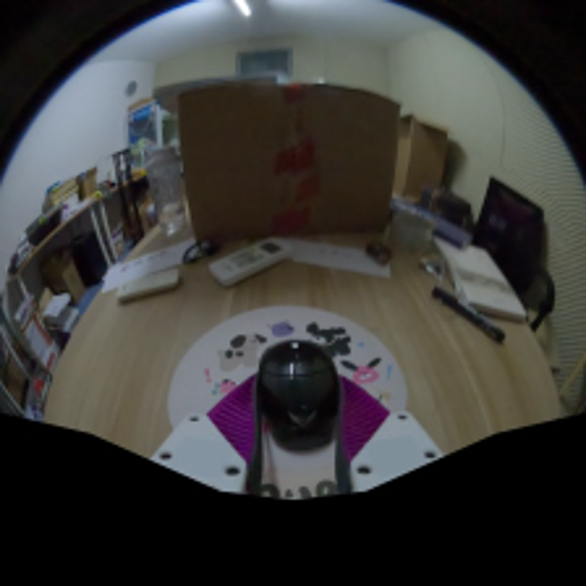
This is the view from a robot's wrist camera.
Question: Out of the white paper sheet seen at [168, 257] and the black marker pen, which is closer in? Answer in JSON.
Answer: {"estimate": "black marker pen"}

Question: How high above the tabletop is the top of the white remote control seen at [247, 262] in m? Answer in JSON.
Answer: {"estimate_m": 0.019}

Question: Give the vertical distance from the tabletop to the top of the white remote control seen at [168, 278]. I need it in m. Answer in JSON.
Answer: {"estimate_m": 0.015}

